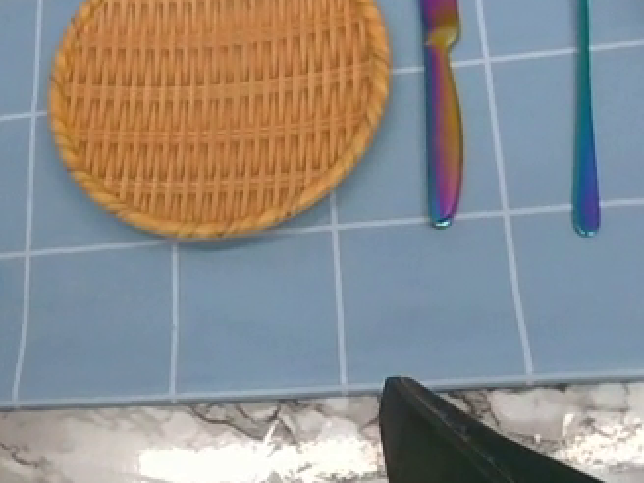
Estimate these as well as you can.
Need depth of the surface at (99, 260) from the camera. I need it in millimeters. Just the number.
393

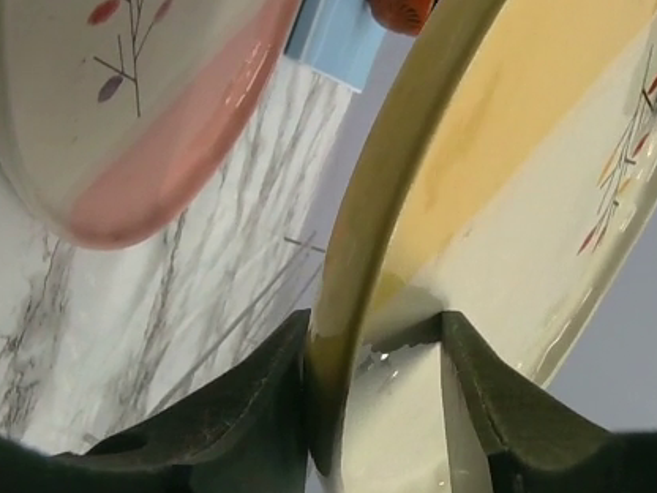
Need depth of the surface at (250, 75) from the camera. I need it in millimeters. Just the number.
313

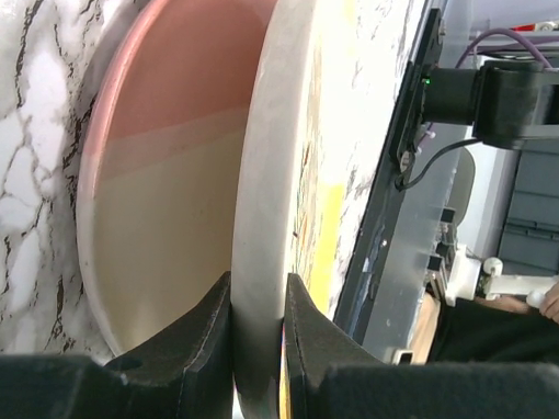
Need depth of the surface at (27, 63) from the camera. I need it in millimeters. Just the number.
118

